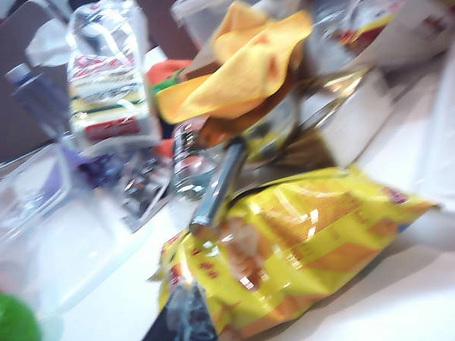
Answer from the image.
Comparing the yellow cloth near (253, 46) with the yellow snack bag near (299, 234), the fingertips are nearer to the yellow snack bag.
